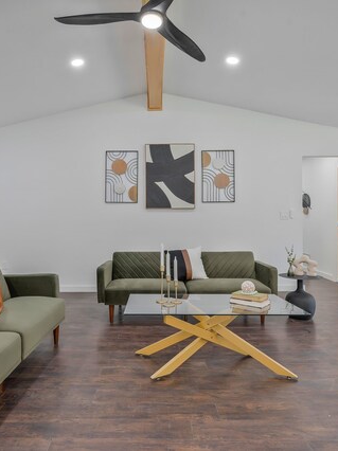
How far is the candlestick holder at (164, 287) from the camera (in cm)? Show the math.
Edge pixels: (169, 267), (162, 306)
Real span ~ 33.2 cm
Span in the image = sqrt((169 - 162)**2 + (306 - 267)**2) = 40 px
Focal length ~ 350 px
Depth = focal length * real span / span in the image = 350 * 33.2 / 40 = 290.5 cm
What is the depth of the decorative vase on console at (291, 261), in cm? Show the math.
Edge pixels: (290, 246), (292, 276)
Real span ~ 35.1 cm
Span in the image = sqrt((292 - 290)**2 + (276 - 246)**2) = 30 px
Depth = focal length * real span / span in the image = 350 * 35.1 / 30 = 409.5 cm
